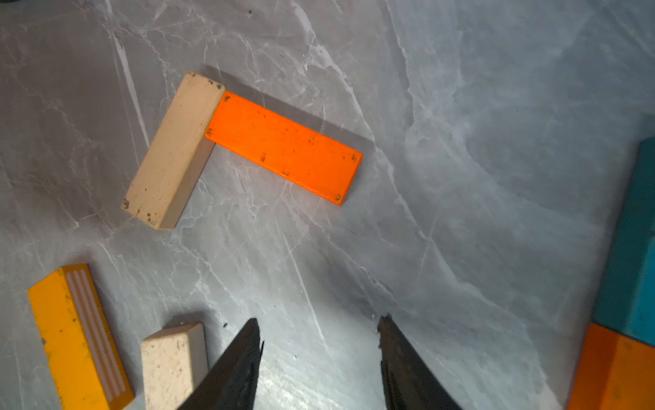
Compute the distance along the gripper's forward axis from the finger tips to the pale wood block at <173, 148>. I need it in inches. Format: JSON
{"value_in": 2.8}
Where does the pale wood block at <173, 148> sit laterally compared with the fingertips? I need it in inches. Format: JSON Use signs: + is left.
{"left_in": 3.5}
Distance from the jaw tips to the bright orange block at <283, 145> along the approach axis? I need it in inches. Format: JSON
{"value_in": 2.5}
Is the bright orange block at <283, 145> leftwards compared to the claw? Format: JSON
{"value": true}
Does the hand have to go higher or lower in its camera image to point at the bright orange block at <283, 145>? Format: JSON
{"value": "up"}
